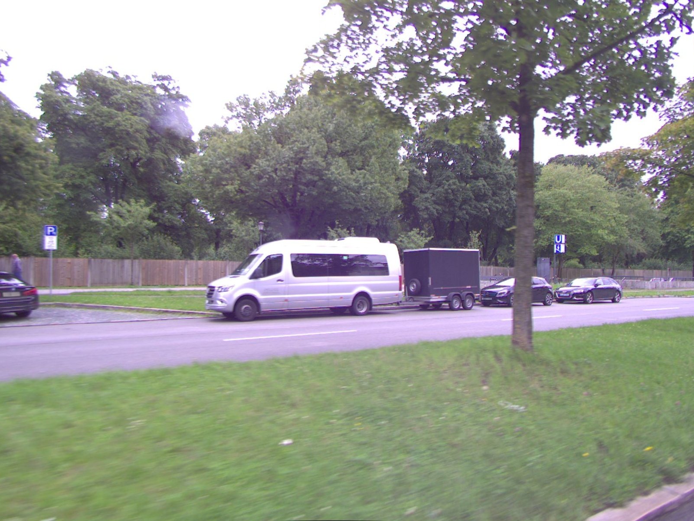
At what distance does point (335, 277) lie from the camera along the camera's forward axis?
1512 cm

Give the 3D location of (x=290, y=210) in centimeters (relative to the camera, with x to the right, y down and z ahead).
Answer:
(-317, -269, 2380)

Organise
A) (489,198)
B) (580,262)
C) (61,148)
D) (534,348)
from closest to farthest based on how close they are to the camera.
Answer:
(534,348) < (61,148) < (489,198) < (580,262)

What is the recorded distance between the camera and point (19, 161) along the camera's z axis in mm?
14845

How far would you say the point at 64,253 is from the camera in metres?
27.6

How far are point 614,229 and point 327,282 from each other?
46.2 metres

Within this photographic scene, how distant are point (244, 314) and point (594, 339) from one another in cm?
953

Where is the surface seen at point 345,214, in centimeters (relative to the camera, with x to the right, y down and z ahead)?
(-13, -276, 2668)

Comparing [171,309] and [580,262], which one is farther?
[580,262]

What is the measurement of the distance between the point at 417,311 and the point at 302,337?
7.23 metres

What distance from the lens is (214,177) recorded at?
768 inches

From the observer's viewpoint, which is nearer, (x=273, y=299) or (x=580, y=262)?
(x=273, y=299)

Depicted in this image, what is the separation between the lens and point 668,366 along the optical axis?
18.1ft

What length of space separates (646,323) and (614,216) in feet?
145

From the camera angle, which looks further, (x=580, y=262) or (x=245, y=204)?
(x=580, y=262)

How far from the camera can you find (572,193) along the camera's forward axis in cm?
4636

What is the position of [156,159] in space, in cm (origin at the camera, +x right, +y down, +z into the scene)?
(-1497, -765, 3322)

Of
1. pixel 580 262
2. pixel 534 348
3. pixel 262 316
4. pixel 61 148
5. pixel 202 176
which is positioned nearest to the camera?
pixel 534 348

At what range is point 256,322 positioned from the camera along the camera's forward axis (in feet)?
38.4

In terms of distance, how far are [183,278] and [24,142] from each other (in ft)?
55.5

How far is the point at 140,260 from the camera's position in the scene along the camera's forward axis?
2945 centimetres

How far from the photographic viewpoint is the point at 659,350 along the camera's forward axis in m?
6.67

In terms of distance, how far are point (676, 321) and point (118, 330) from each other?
44.0ft
